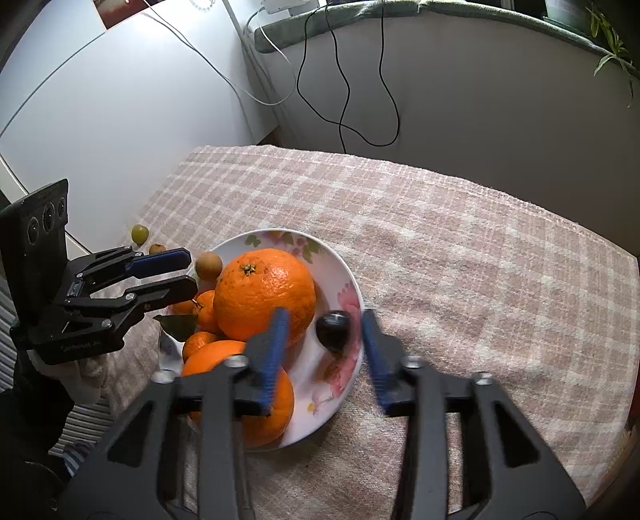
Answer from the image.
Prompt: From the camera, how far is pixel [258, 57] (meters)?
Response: Pixel [258, 57] sits about 0.495 meters away.

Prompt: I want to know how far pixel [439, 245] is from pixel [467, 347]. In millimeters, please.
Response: Somewhere around 90 millimeters.

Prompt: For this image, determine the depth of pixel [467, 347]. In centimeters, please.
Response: 14.5 centimeters, roughly.

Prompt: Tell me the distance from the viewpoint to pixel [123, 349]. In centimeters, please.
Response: It's roughly 22.3 centimeters from the lens.

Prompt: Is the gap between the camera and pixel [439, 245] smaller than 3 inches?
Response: no

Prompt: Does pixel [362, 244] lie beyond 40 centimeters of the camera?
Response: no

